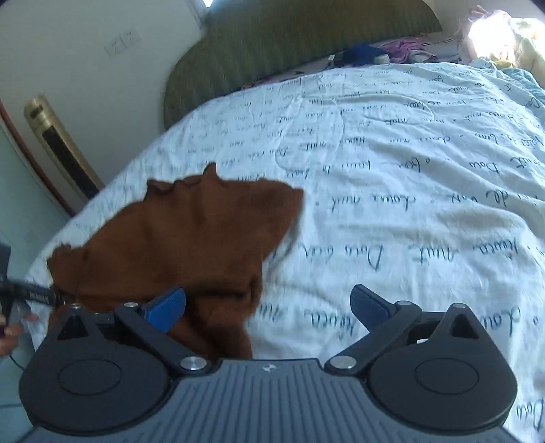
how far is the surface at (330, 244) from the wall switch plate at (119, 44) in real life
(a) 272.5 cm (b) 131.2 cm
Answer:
b
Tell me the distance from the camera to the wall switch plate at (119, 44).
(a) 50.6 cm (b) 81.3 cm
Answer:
b
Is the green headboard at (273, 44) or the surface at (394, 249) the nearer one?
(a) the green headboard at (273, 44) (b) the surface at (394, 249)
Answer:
b
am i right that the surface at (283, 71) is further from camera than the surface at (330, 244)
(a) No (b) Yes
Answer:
b
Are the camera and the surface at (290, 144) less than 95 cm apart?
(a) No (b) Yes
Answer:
b
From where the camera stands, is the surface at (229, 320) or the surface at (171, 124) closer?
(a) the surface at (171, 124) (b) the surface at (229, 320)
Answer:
b
